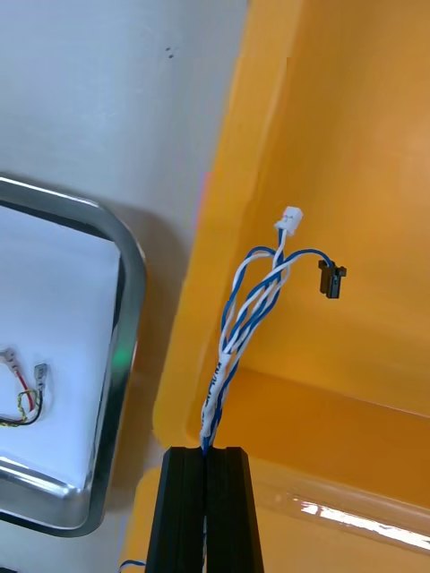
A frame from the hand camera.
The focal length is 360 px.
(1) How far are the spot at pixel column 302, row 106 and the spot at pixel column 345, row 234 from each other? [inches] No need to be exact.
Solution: approximately 3 inches
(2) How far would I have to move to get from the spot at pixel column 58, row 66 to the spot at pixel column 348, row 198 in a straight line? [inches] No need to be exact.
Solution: approximately 6 inches
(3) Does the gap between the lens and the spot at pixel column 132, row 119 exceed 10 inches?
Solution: no
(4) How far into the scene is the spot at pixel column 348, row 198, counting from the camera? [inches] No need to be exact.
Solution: approximately 7 inches
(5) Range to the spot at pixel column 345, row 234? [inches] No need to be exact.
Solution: approximately 7 inches
